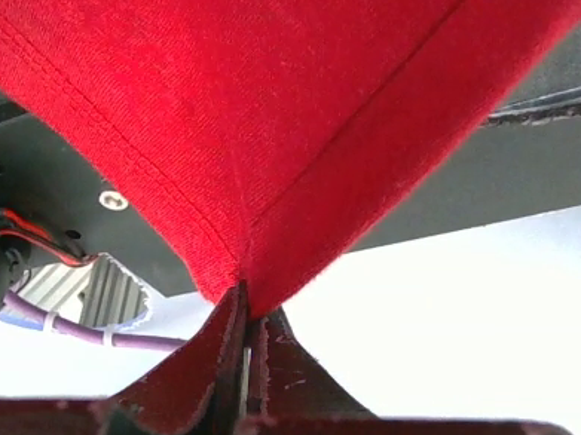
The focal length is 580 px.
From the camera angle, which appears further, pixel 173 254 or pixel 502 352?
pixel 502 352

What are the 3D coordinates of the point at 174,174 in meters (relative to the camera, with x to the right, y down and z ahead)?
(-0.038, -0.014, 0.189)

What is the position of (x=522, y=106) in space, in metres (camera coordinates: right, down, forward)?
(0.066, -0.032, 0.168)

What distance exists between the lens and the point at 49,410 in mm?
33

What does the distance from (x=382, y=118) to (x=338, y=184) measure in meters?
0.022

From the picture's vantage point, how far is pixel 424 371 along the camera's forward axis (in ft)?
1.072

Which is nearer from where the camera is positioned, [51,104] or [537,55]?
[537,55]

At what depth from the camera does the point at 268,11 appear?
0.150 meters

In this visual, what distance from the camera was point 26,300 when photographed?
297mm

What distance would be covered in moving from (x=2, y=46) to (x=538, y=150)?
6.31 inches

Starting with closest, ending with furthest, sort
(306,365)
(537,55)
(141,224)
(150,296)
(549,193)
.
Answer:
(306,365) → (537,55) → (549,193) → (141,224) → (150,296)

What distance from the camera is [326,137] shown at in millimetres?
171

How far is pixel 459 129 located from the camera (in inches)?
6.05

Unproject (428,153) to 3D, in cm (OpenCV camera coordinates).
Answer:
(3.7, -1.7, 15.7)

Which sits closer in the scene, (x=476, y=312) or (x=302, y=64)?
(x=302, y=64)

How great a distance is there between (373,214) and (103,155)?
0.091m

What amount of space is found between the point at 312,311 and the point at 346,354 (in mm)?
47

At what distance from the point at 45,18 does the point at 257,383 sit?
0.120m

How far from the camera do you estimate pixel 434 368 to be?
0.323 m

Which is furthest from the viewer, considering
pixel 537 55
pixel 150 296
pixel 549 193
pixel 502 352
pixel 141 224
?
pixel 502 352

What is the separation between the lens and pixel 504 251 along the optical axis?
0.770 ft

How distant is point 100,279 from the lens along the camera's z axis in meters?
0.270

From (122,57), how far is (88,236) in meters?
0.088
